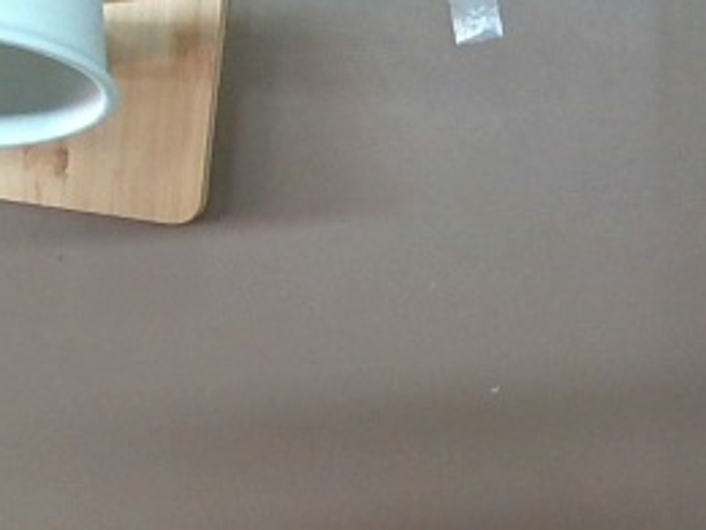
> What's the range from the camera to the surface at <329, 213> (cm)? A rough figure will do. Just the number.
56
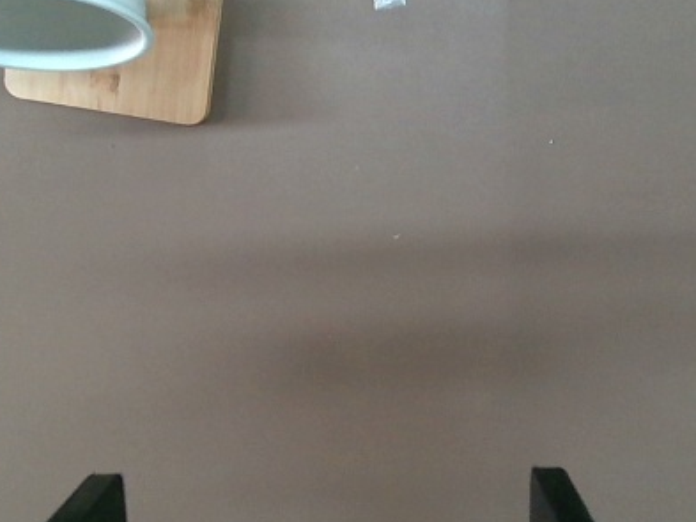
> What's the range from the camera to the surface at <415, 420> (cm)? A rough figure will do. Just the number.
59
